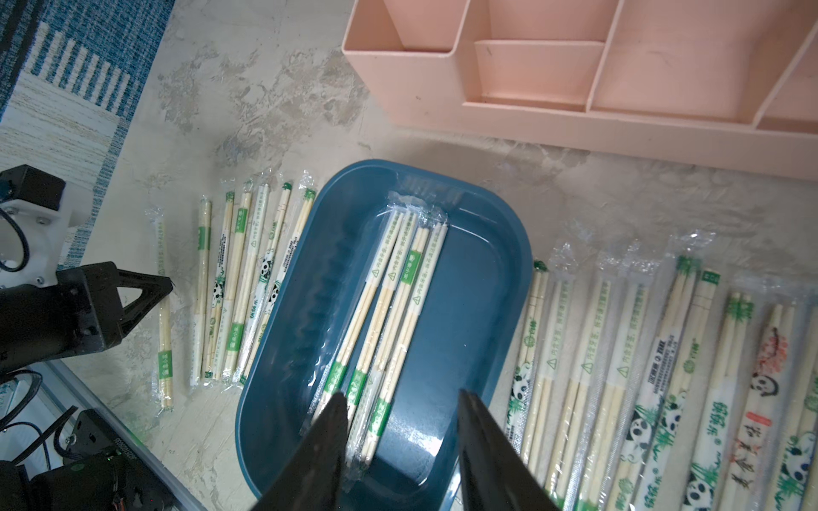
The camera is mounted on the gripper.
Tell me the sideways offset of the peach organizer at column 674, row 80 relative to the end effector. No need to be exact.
17 cm right
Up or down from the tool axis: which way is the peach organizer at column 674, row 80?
up
